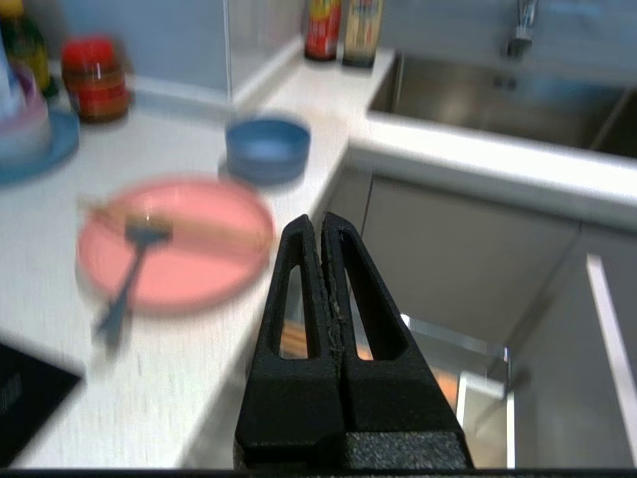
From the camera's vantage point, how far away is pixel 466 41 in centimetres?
105.1

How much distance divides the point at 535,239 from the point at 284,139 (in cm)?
42.6

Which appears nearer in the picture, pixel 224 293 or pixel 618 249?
pixel 224 293

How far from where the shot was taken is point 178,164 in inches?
22.41

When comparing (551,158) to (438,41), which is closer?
(551,158)

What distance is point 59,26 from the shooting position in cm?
62.9

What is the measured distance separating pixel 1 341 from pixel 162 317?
0.131 m

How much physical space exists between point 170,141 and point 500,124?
0.790 metres

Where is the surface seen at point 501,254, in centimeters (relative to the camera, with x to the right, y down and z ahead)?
(29.8, 2.6, 74.2)

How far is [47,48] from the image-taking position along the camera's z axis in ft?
2.148

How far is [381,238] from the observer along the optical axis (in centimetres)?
78.7

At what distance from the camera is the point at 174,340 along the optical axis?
14.16 inches

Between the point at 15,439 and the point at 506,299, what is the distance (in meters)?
0.751

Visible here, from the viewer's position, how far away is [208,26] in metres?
0.579

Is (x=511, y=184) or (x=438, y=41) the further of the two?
(x=438, y=41)

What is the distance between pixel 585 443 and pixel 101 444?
490 mm

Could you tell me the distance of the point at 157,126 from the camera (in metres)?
0.645

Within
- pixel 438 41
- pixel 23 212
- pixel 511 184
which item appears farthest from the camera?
pixel 438 41

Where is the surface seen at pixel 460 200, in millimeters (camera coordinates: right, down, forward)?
(218, -60, 698)

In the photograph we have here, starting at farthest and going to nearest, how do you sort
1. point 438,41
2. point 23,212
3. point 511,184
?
point 438,41
point 511,184
point 23,212

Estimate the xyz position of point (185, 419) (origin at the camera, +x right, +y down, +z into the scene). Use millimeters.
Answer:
(-99, 135, 310)

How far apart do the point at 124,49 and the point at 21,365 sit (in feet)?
1.647

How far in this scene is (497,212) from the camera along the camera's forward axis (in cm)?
69.4
